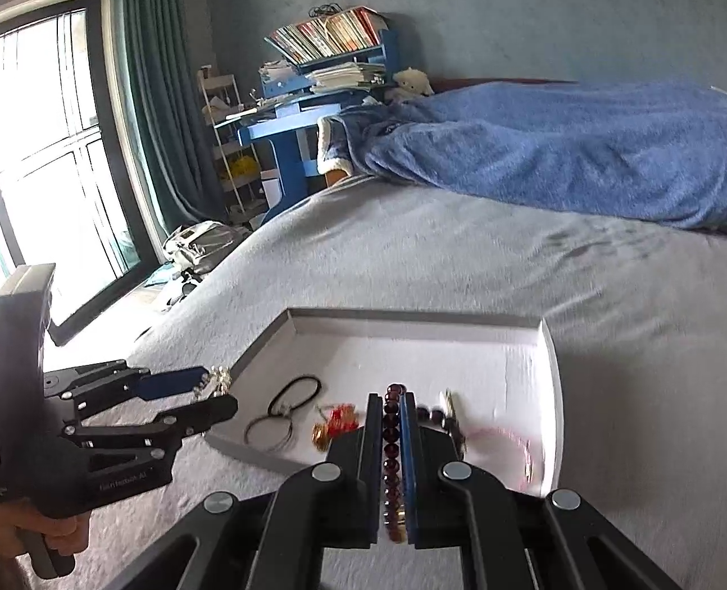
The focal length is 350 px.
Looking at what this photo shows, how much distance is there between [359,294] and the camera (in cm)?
48.5

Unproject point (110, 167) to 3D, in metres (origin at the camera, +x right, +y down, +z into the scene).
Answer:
(-1.478, -0.771, 1.511)

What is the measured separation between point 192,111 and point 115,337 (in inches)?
52.94

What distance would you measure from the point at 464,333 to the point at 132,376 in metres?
0.303

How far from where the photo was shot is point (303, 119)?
1394 millimetres

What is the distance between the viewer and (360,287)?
1.647ft

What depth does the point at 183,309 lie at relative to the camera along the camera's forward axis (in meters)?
0.518

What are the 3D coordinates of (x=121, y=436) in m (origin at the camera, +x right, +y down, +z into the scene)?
(-0.127, 0.069, 0.135)

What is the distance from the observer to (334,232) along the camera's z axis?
706 mm

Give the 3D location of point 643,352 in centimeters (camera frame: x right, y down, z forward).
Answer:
(30.4, 5.6, 28.2)

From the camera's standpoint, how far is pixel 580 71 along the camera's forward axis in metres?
1.085

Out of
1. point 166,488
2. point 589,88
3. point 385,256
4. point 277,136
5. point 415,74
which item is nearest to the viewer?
point 166,488

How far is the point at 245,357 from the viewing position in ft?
1.131

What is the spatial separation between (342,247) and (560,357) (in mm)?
433

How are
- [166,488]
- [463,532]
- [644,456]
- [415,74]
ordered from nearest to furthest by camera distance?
[463,532] < [644,456] < [166,488] < [415,74]

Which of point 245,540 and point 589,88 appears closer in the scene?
point 245,540

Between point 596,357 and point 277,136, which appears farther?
point 277,136

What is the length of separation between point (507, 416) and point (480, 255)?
31.4cm

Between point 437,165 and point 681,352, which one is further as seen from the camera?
point 437,165

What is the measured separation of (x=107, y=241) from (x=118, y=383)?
6.679 ft

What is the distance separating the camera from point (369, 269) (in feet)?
1.784

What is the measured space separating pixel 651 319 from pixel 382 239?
1.541ft

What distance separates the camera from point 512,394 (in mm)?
278
